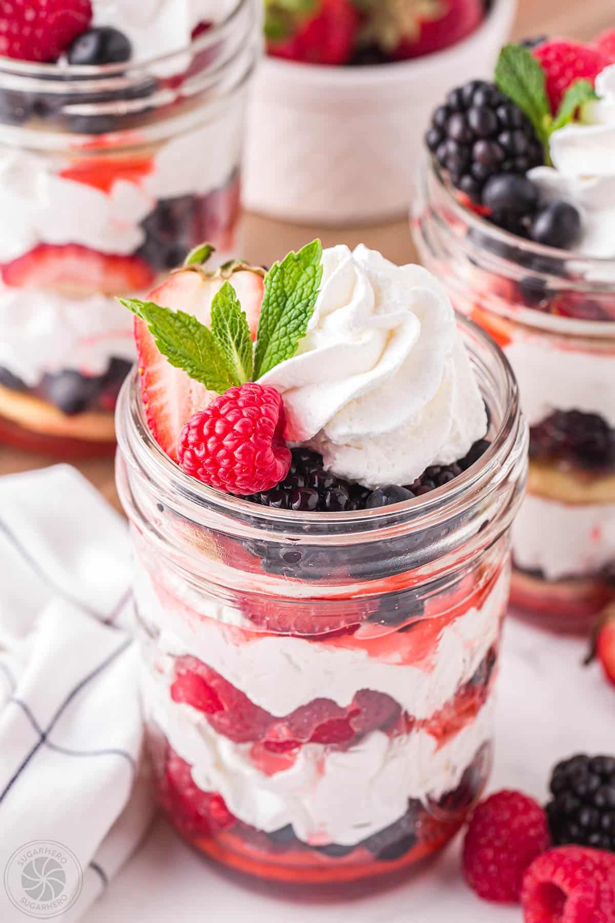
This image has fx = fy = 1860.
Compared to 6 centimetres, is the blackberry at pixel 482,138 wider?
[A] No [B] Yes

A

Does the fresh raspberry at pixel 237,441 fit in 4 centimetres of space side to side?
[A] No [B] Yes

B

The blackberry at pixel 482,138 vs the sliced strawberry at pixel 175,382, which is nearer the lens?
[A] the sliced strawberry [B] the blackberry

A

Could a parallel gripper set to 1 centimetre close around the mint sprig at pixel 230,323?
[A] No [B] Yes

A

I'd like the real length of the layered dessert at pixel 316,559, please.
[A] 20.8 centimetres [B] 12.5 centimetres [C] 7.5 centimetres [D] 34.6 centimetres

B

